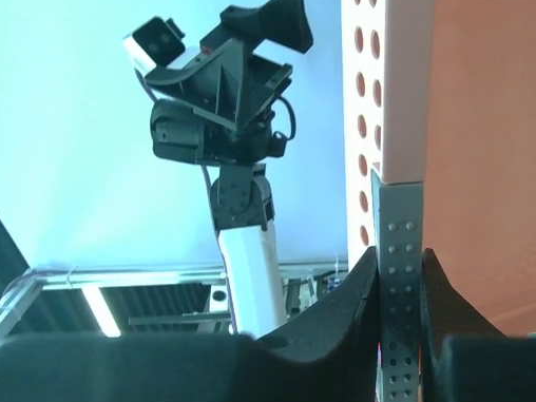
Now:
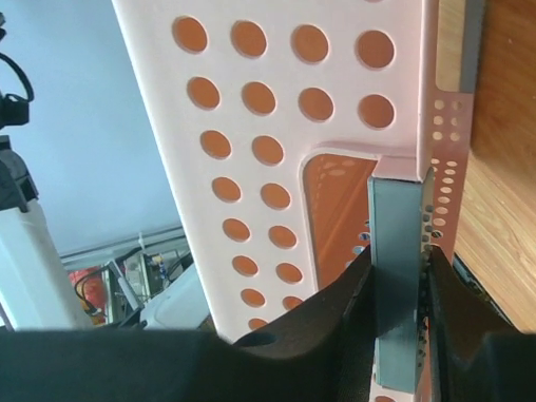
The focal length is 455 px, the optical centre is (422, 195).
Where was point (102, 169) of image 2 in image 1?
[325, 196]
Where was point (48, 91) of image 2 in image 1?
[304, 125]
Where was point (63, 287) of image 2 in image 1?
[284, 300]
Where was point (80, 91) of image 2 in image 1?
[327, 128]
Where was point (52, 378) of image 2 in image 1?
on the gripper
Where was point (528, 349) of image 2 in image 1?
on the gripper
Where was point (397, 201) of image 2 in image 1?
moved
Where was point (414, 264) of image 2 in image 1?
moved
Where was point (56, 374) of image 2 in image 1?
on the gripper
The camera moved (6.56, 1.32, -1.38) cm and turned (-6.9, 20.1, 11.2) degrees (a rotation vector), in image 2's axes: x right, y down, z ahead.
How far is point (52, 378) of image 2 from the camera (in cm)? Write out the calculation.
Same point in image 1: it moves with the camera, so can't triangulate
Depth ≈ 3.2 cm
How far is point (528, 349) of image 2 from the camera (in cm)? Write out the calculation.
Same point in image 1: it moves with the camera, so can't triangulate
Depth ≈ 3.3 cm
